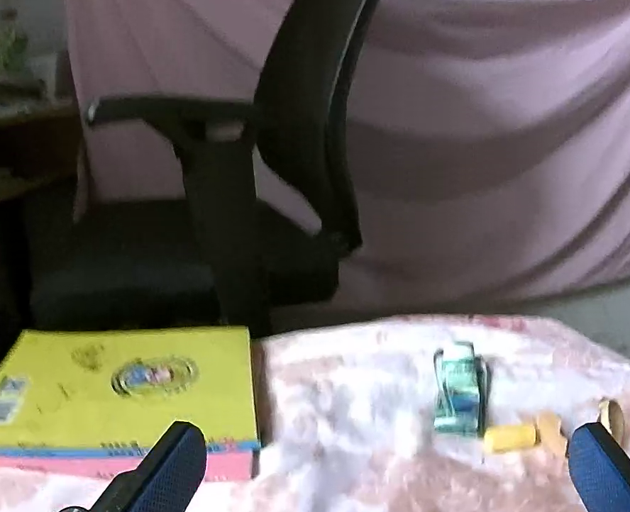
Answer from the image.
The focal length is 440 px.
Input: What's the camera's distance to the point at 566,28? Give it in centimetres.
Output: Approx. 86.5 centimetres
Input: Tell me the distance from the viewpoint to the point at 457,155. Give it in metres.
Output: Approx. 0.957 metres
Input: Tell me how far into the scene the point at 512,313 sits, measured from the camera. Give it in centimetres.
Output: Approx. 113.9 centimetres
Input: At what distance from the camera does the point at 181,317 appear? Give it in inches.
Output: Approx. 18.3 inches
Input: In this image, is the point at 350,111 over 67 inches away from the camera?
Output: No
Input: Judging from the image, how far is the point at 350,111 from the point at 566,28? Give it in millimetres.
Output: Approx. 608 millimetres
